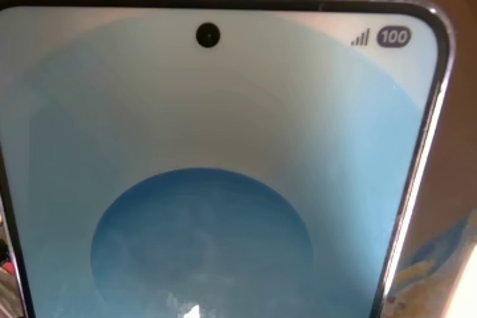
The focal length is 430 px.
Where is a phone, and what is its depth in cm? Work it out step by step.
Pixel: (208, 121)
Edges: (1, 208), (410, 208)
Apparent size = 410 - 1 = 409 px
Actual size ≈ 7.2 cm
Depth = focal length × actual size / apparent size = 430 × 7.2 / 409 = 7.6 cm
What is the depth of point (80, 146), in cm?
7.3
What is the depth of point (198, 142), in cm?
7.2
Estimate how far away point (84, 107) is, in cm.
7.0
